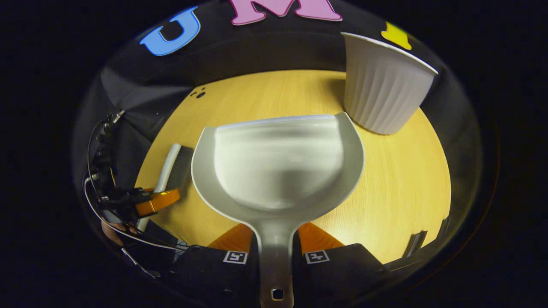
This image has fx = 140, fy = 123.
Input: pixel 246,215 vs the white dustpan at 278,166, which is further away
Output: Probably the white dustpan at 278,166.
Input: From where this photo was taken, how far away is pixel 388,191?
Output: Maybe 19.7 cm.
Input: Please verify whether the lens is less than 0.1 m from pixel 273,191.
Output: no
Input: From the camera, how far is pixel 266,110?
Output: It's roughly 36.9 cm from the lens.
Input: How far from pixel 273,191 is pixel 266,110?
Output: Roughly 29.2 cm.
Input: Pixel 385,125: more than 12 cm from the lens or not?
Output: yes
